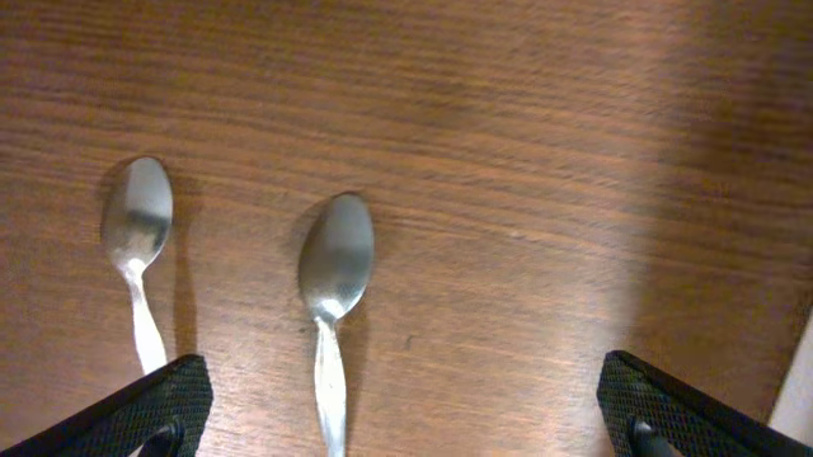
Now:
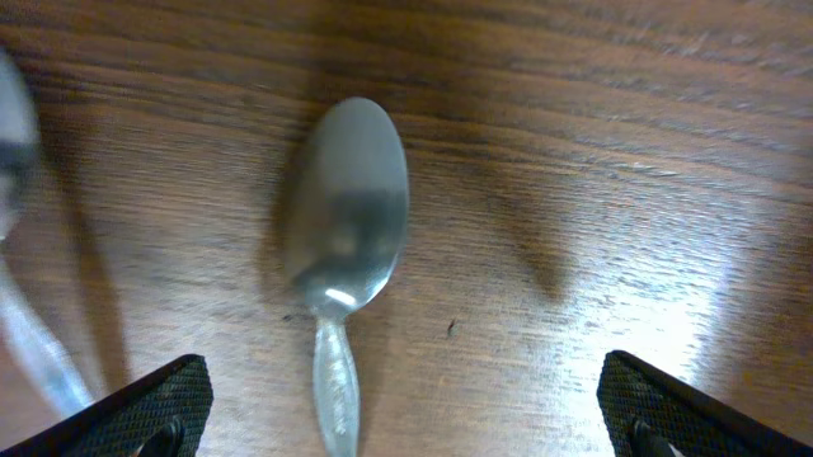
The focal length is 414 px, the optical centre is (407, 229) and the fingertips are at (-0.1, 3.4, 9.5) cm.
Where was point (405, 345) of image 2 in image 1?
[378, 353]
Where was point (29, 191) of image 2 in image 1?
[160, 243]
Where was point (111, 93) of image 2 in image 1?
[213, 189]
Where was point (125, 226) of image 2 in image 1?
[209, 266]
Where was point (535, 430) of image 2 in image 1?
[476, 428]
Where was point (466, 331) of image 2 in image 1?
[419, 344]
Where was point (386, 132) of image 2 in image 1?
[363, 213]
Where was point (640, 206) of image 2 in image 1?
[521, 260]
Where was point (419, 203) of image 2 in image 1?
[384, 255]
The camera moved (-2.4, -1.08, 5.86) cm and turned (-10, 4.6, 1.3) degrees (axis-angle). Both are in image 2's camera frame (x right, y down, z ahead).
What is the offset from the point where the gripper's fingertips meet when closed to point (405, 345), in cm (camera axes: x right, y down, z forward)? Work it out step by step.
Same point in image 1: (378, 353)
Lens distortion: small
With the camera's turn undone = (378, 353) rotated by (10, -4.6, -1.3) degrees = (348, 279)
Disparity in y = 279 - 345 = -66 px
Pixels from centre = 279 - 229 = 50 px
Depth = (focal length * move down - pixels from centre * move ahead) / disparity = (414 * (-1.08) - 50 * 5.86) / (-66) = (-447.12 - 293) / (-66) = -740.12 / (-66) = 11.2 cm
Right of the camera = (x - centre x) * depth / focal length = (405 - 407) * 11.2 / 414 = -0.1 cm
Down from the camera = (y - centre y) * depth / focal length = (345 - 229) * 11.2 / 414 = 3.1 cm
Offset = (right, down, depth) - fingertips = (-0.1, 3.1, 11.2) - (-0.1, 3.4, 9.5) = (0.0, -0.3, 1.7) cm
Between the fingers? no
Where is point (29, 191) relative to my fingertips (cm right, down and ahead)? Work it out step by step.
Same point in image 1: (160, 243)
Lens distortion: small
With the camera's turn undone = (160, 243) rotated by (10, -4.6, -1.3) degrees = (110, 175)
Disparity in x = 110 - 29 = 81 px
Pixels from centre = 110 - 407 = -297 px
Depth = (focal length * move right - pixels from centre * move ahead) / disparity = (414 * (-2.4) - (-297) * 5.86) / 81 = (-993.6 - (-1740.42)) / 81 = 746.82 / 81 = 9.2 cm
Right of the camera = (x - centre x) * depth / focal length = (29 - 407) * 9.2 / 414 = -8.4 cm
Down from the camera = (y - centre y) * depth / focal length = (191 - 229) * 9.2 / 414 = -0.8 cm
Offset = (right, down, depth) - fingertips = (-8.4, -0.8, 9.2) - (-0.1, 3.4, 9.5) = (-8.3, -4.2, -0.3) cm
Between the fingers? no
